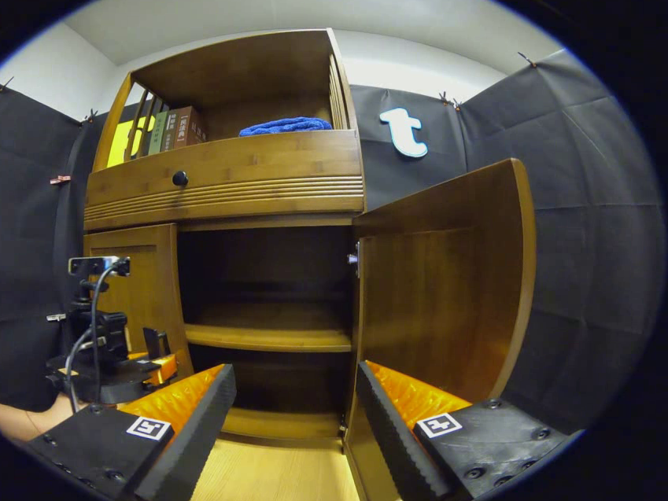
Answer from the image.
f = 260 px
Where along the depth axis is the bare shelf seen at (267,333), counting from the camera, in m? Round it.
It's roughly 0.42 meters from the lens.

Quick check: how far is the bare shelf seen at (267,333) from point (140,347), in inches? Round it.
That's roughly 10 inches.

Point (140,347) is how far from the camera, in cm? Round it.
32 centimeters from the camera.

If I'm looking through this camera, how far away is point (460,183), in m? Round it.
Approximately 0.12 meters.

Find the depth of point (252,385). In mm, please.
I'd say 611 millimeters.

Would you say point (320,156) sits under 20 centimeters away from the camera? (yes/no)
no

